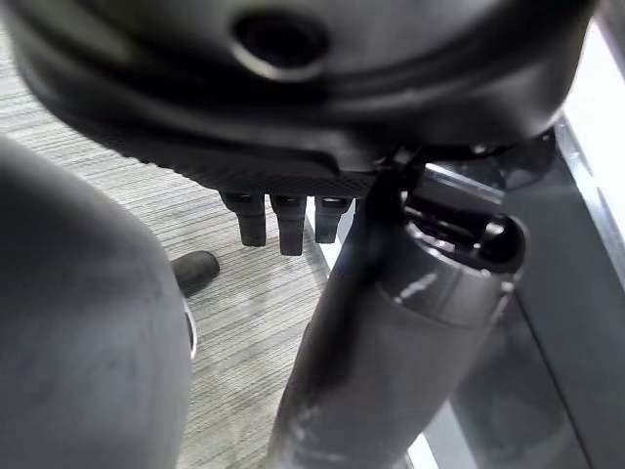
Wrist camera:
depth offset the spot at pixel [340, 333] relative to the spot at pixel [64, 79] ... 3 cm
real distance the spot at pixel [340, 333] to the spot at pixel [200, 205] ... 56 cm
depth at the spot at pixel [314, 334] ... 9 cm
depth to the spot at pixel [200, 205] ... 57 cm
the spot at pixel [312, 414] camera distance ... 9 cm
